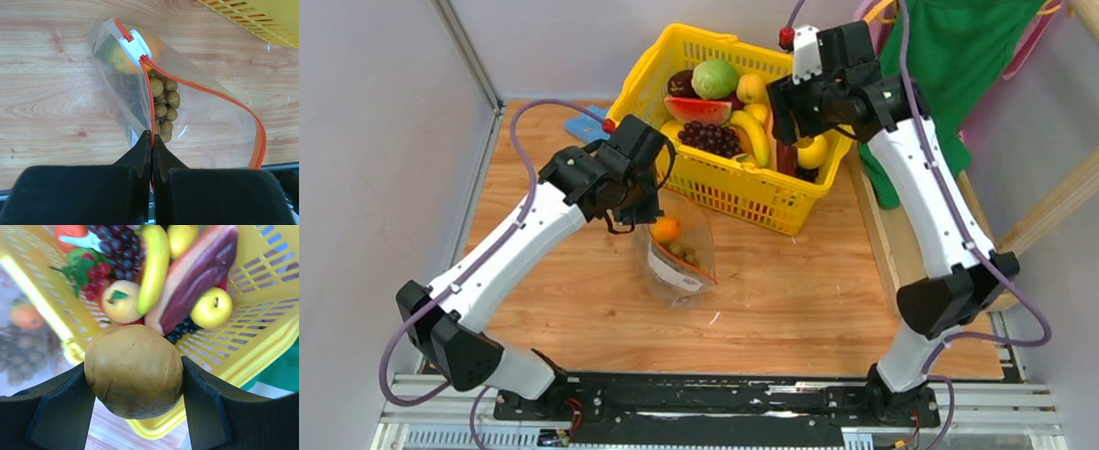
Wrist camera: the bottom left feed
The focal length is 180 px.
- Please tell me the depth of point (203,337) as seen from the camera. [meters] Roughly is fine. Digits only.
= 0.37
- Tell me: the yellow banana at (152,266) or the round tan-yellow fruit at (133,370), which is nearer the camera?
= round tan-yellow fruit
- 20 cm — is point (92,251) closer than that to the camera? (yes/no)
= No
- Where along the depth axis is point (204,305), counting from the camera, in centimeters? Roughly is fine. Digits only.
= 33
